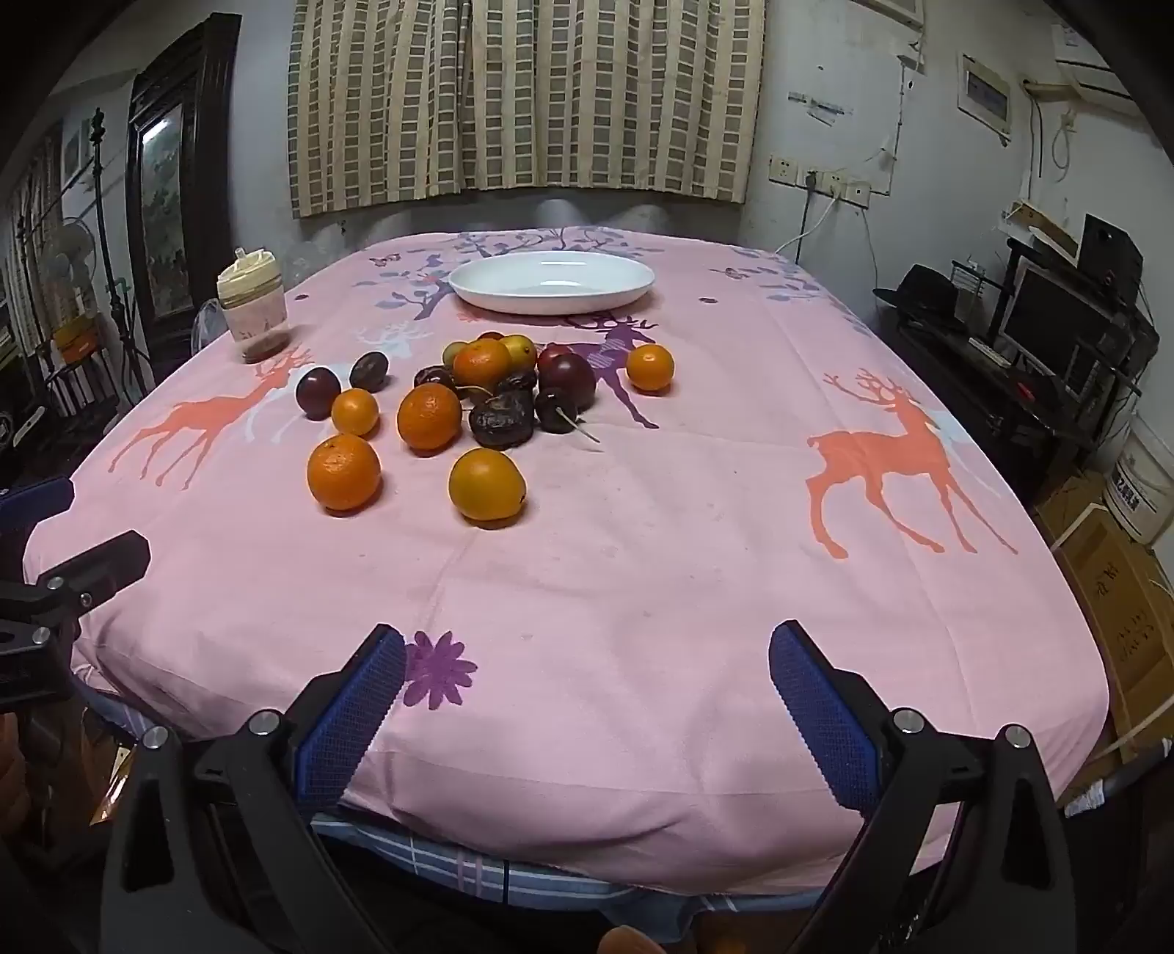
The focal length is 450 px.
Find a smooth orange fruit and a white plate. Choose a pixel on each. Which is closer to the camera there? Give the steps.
Smooth orange fruit: pixel (650, 362), depth ≈ 33.1 cm
White plate: pixel (523, 282), depth ≈ 55.7 cm
Comparison: 33.1 < 55.7
Answer: smooth orange fruit
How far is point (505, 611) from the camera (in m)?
0.179
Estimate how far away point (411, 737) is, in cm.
13.6
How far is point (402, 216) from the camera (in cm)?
114.6
